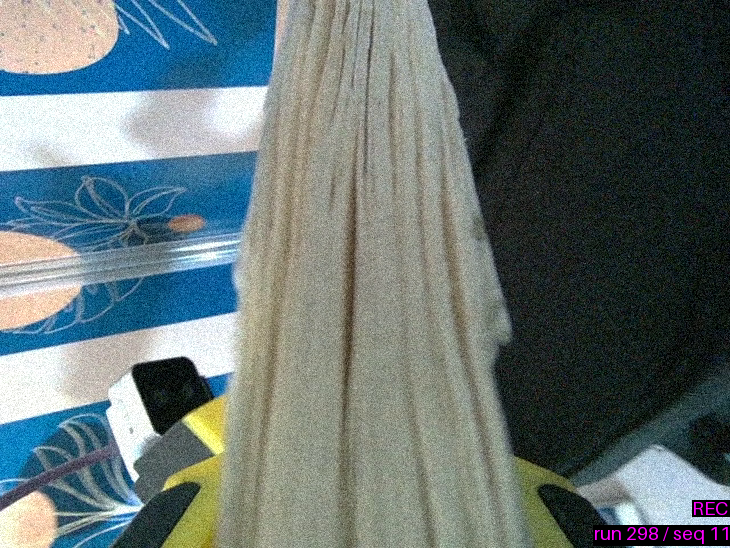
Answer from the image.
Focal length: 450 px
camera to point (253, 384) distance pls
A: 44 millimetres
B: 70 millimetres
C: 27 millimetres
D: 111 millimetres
B
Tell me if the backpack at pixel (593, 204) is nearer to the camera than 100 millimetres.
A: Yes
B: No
B
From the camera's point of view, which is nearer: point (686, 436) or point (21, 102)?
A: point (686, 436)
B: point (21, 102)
A
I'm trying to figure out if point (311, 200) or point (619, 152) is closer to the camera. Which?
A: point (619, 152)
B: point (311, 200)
B
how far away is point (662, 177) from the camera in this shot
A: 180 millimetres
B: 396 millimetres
A
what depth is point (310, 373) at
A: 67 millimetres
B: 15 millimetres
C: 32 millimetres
A
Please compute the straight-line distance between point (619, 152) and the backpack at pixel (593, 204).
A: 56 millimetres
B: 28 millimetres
B
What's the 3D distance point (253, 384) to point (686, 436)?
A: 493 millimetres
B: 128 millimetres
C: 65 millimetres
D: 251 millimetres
D
